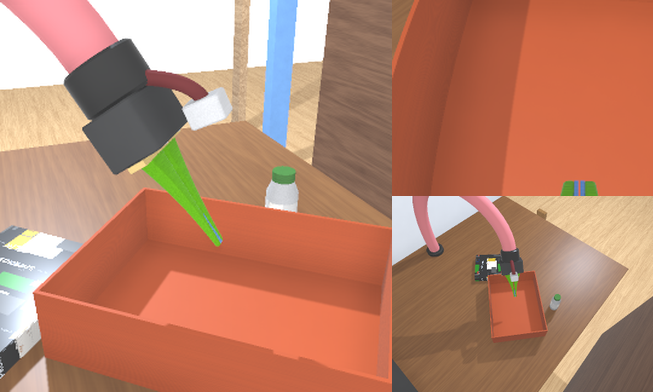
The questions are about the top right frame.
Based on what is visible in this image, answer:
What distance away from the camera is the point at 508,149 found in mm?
223

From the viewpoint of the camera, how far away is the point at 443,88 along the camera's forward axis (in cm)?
23.8

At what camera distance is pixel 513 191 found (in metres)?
0.211

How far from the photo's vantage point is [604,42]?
0.781ft

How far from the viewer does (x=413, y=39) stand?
0.189 metres

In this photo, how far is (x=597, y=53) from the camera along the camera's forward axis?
236 mm

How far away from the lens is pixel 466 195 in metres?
0.216

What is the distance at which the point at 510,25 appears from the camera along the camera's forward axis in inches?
10.23

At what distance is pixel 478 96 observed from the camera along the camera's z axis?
0.793 feet
